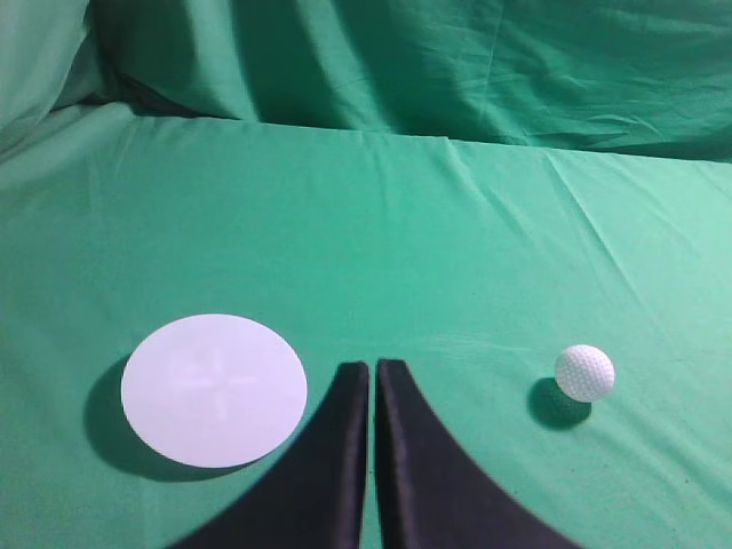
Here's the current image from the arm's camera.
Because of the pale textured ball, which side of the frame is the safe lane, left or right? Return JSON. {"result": "left"}
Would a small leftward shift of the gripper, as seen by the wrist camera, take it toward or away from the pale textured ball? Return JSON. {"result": "away from"}
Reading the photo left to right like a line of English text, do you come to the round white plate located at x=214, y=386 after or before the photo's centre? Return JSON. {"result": "before"}
